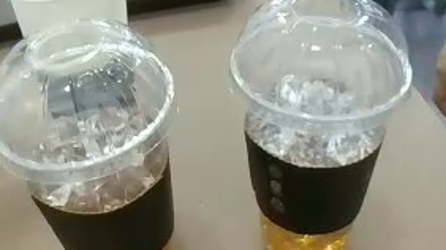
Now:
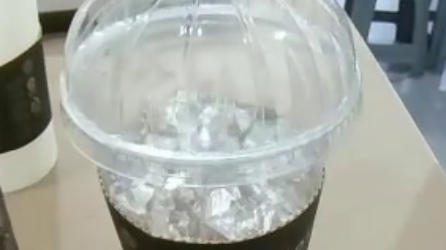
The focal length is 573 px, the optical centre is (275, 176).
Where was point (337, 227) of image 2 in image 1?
hidden
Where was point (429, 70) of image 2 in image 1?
hidden
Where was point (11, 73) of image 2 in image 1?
hidden
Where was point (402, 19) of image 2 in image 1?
out of view
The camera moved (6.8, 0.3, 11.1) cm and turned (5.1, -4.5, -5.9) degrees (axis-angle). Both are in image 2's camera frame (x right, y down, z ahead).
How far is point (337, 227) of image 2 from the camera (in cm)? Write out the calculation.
Match in image 1: hidden, so can't triangulate
Depth ≈ 32.5 cm
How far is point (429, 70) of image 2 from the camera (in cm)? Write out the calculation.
Match in image 1: hidden, so can't triangulate
Depth ≈ 215.3 cm
